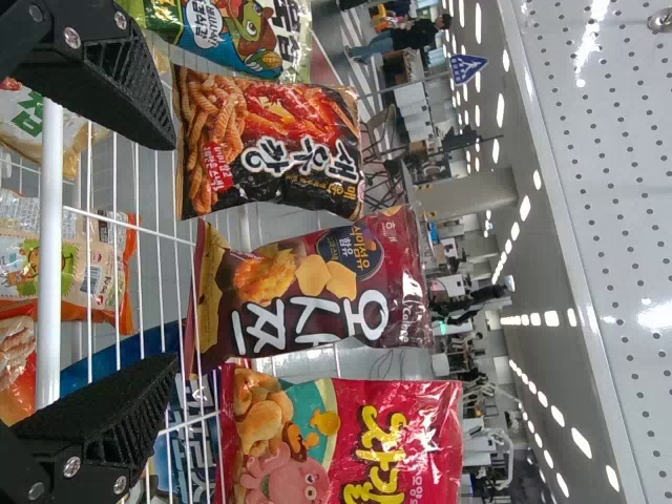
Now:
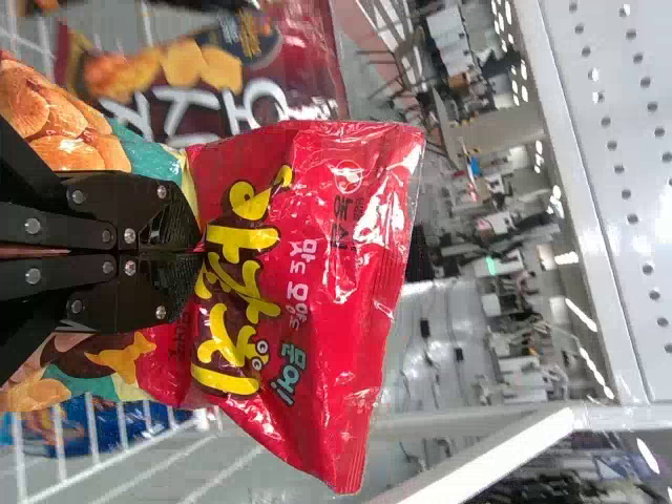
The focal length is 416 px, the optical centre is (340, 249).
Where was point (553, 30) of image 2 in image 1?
[592, 285]
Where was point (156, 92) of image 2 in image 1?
[291, 298]
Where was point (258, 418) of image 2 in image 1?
out of view
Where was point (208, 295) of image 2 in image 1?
out of view
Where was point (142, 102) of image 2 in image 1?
[280, 307]
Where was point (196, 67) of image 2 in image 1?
[324, 279]
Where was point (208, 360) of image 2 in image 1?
out of view
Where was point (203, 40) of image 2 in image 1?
[327, 254]
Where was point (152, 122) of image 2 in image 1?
[286, 322]
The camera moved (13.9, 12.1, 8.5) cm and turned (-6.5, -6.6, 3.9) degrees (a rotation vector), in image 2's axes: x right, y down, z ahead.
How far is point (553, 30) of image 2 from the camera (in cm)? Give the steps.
Match in image 1: (592, 285)
Lens distortion: small
With the camera's turn undone = (592, 285) rotated by (6.5, 6.6, -3.9) degrees = (663, 218)
Parallax in y = 218 - 30 = 188 px
Pixels from centre = 218 - 249 = -31 px
Depth = (focal length * move down - pixels from centre * move ahead) / parallax = (416 * 12.1 - (-31) * 8.5) / 188 = (5033.6 - (-263.5)) / 188 = 5297.1 / 188 = 28.2 cm
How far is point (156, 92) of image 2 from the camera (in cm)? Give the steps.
Match in image 1: (291, 298)
Lens distortion: small
With the camera's turn undone = (291, 298) rotated by (6.5, 6.6, -3.9) degrees = (341, 252)
Parallax in x = 341 - 156 = 185 px
Pixels from centre = 341 - 340 = 1 px
Depth = (focal length * move right - pixels from centre * move ahead) / parallax = (416 * 13.9 - 1 * 8.5) / 185 = (5782.4 - 8.5) / 185 = 5773.9 / 185 = 31.2 cm
